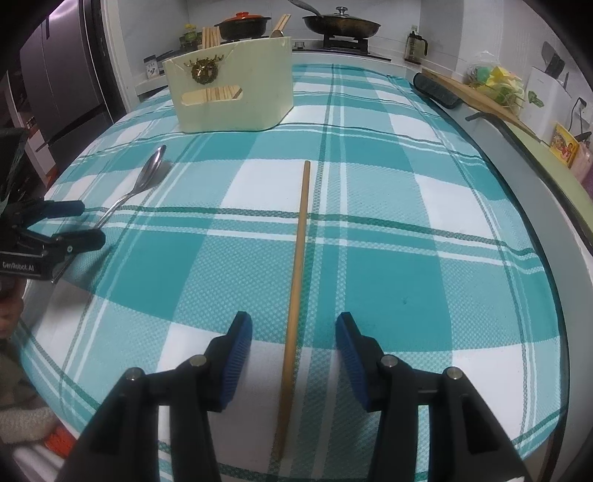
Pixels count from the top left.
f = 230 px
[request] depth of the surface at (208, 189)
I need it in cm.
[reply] 19.1 centimeters.
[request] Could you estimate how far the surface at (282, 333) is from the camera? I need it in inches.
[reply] 4.7 inches.
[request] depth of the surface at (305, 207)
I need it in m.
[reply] 0.173 meters.
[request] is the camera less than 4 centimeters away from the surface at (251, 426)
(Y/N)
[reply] N.
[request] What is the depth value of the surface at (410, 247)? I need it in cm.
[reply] 14.8 centimeters.
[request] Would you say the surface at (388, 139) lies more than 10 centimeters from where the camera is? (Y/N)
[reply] Y.
